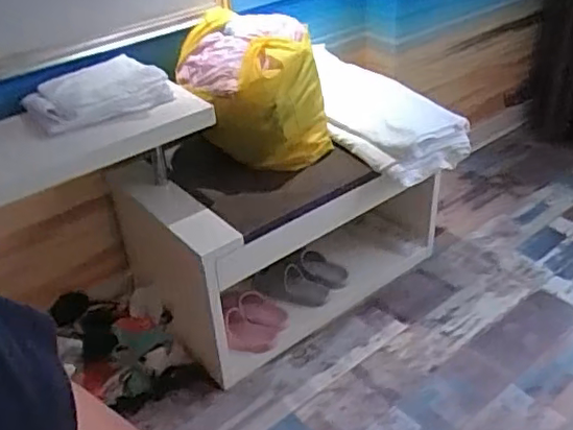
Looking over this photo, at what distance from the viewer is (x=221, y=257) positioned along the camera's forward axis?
135.7 cm

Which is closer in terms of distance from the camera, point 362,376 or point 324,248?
point 362,376

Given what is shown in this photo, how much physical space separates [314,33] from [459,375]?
1037mm

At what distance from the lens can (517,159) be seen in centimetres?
225.5

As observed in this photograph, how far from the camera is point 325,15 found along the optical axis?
69.87 inches

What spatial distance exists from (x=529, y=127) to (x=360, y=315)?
3.826ft

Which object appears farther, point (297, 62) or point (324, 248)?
point (324, 248)

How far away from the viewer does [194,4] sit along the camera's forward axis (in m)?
1.337

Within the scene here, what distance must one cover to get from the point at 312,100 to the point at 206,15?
318 millimetres

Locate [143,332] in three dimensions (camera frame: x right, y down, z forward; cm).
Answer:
(-35.6, 29.3, 159.9)

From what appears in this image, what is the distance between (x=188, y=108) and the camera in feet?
4.326

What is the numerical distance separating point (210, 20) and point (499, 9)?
1225 mm

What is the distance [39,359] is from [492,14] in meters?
2.156

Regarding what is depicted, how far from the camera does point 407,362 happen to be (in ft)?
5.243

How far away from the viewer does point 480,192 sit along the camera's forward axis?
2.142m

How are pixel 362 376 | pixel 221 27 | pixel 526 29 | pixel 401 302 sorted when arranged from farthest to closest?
pixel 526 29
pixel 401 302
pixel 362 376
pixel 221 27

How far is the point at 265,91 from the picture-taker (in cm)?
134.1

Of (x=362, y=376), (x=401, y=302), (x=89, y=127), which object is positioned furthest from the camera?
(x=401, y=302)

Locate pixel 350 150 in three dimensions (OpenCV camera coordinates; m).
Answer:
(0.161, -0.163, 1.589)

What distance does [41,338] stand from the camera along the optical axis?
31.0 cm

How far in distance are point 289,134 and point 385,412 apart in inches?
27.60

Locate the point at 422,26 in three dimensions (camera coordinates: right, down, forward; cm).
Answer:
(41.4, -57.5, 190.2)
